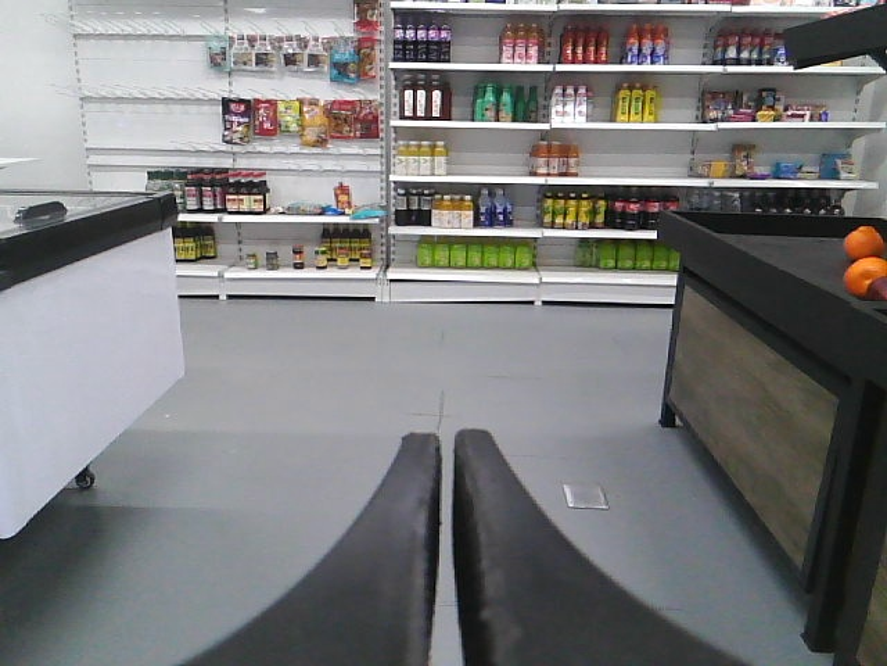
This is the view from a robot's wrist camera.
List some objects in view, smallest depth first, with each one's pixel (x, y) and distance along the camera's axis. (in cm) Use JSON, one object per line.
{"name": "orange fruit", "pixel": [859, 275], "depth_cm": 130.2}
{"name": "orange fruit", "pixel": [862, 242], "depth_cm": 137.4}
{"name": "green bottle", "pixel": [506, 100], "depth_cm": 377.7}
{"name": "yellow bottle", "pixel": [636, 93], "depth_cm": 380.7}
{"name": "yellow bottle", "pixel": [650, 97], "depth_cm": 380.9}
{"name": "yellow bottle", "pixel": [624, 95], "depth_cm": 381.6}
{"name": "green bottle", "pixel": [520, 101], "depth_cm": 391.3}
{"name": "white store shelf", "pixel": [513, 276], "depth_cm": 395.8}
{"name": "green bottle", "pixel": [607, 249], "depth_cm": 407.2}
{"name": "green bottle", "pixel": [625, 249], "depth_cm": 407.3}

